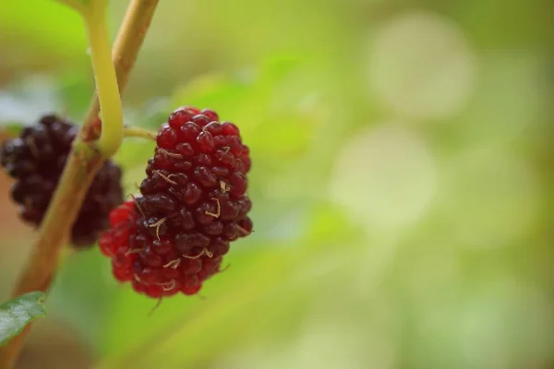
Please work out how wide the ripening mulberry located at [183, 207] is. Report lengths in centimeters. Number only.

1.4

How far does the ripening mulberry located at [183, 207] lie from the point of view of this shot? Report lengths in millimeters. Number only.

111

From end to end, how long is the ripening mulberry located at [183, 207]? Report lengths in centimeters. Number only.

2.2

